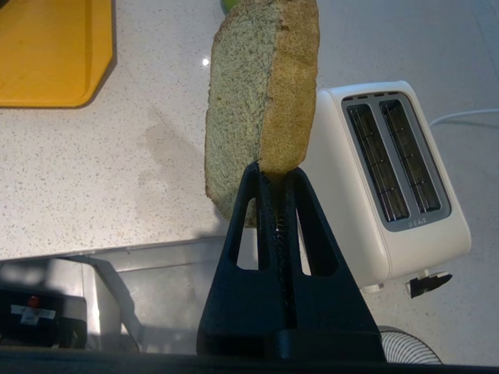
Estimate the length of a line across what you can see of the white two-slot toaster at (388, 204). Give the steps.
True size ≈ 20.2 cm
Edge pixels: (341, 87), (415, 272)
Size in the image = √((415 - 341)² + (272 - 87)²) = 199 px
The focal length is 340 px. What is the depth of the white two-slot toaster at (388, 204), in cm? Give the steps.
Distance from the camera = focal length · true size / size in the image = 340 · 20.2 / 199 = 34.5 cm
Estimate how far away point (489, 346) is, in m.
0.504
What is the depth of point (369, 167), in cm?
33.8
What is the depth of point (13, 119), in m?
0.427
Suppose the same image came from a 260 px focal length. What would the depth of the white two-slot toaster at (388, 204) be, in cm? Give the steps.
Distance from the camera = focal length · true size / size in the image = 260 · 20.2 / 199 = 26.4 cm
